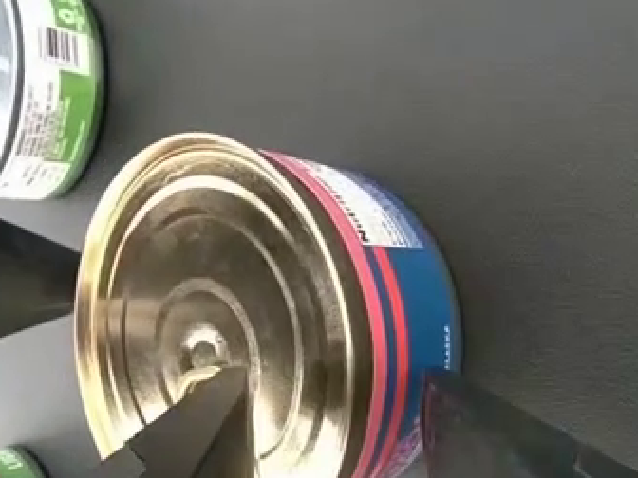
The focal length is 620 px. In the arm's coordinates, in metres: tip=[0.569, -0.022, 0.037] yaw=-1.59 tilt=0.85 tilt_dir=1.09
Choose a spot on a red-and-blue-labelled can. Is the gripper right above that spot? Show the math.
Red-and-blue-labelled can: at (217, 296)
Going straight down, the gripper lands at: (344, 390)
Offset right in the image: about -0.023 m
Offset up in the image: about 0.016 m
Image right, in the arm's axes = (cos(yaw), sin(yaw)) = (cos(-1.59), sin(-1.59)) = (-0.019, -1.000)
Image up, in the arm's axes = (-sin(yaw), cos(yaw)) = (1.000, -0.019)
Move = offset right * image right + offset up * image up = -0.023 * (-0.019, -1.000) + 0.016 * (1.000, -0.019) = (0.016, 0.023) m
Goal = tip + move = (0.569, -0.022) + (0.016, 0.023) = (0.585, 0.001) m
Length of the move = sqrt(0.016^2 + 0.023^2) = 0.028 m
Lined up (within 0.02 m)? 0.028 >= 0.02, so no
